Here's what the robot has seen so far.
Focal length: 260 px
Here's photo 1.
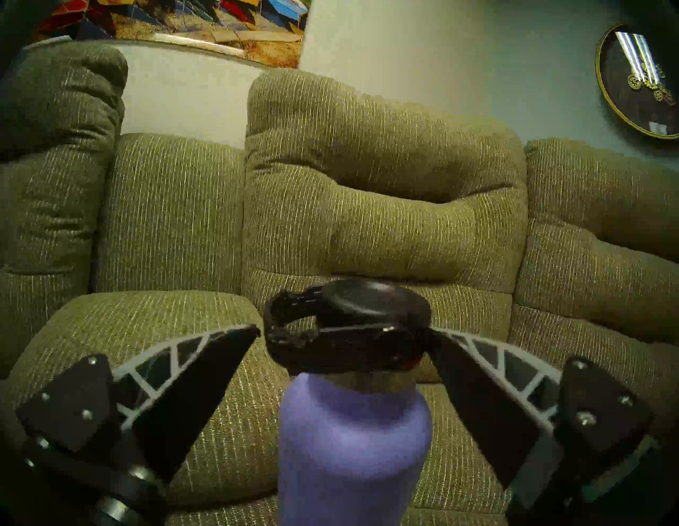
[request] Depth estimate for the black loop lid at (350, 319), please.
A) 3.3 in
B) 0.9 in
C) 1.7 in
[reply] A
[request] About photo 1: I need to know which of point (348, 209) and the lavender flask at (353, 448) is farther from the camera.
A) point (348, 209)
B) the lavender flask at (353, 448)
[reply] A
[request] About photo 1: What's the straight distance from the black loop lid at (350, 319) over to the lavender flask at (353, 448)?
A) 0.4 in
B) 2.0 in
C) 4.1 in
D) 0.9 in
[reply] B
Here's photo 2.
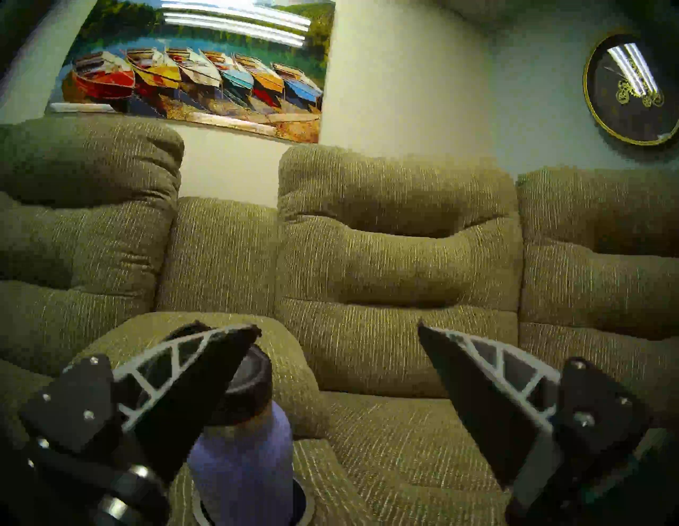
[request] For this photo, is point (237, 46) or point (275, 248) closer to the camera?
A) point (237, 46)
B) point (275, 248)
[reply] B
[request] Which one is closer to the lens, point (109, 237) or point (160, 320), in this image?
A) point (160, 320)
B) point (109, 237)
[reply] A
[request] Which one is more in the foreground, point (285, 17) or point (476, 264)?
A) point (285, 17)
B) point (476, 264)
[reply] B
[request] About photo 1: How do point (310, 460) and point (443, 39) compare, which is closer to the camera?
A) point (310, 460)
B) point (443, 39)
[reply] A
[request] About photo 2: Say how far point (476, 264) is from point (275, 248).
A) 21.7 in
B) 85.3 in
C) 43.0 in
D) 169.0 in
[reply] A
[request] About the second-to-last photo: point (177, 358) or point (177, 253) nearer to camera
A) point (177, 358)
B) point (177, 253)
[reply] A
